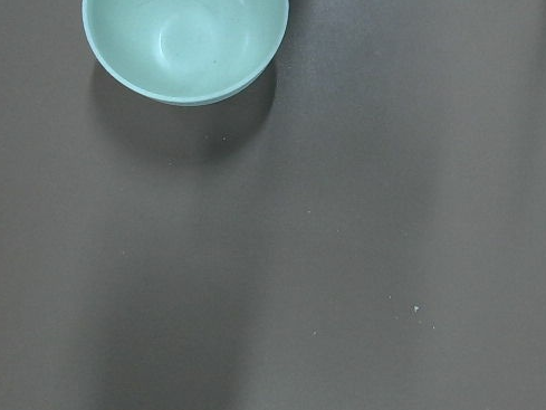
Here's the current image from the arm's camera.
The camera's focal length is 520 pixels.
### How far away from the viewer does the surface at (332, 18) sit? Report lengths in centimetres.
Roughly 39.3 centimetres.

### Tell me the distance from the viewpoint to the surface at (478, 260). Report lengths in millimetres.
Approximately 369 millimetres.

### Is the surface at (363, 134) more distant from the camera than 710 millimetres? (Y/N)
N

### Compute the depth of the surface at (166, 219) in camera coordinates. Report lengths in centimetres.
I'd say 37.0 centimetres.

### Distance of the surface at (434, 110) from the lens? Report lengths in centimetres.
About 38.4 centimetres from the camera.

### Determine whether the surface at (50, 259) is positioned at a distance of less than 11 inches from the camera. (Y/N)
N

